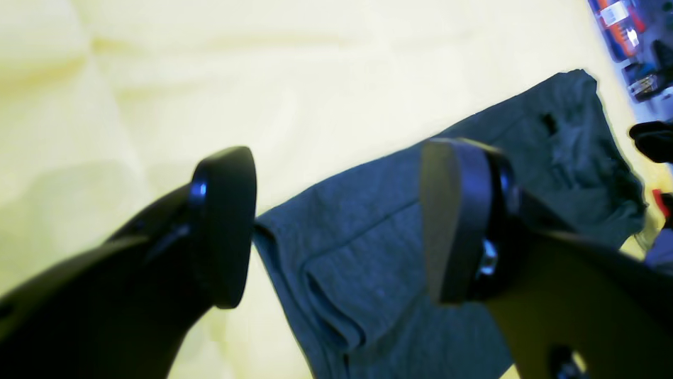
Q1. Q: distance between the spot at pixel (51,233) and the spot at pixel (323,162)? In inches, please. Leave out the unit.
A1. 5.8

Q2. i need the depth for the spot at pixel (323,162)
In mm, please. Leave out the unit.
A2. 252

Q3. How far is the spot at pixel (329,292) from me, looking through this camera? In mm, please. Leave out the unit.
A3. 220

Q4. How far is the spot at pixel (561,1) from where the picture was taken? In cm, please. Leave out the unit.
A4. 63.2

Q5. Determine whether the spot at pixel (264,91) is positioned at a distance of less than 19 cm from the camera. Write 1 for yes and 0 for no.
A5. 0

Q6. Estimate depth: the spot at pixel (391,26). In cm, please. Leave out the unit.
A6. 33.1

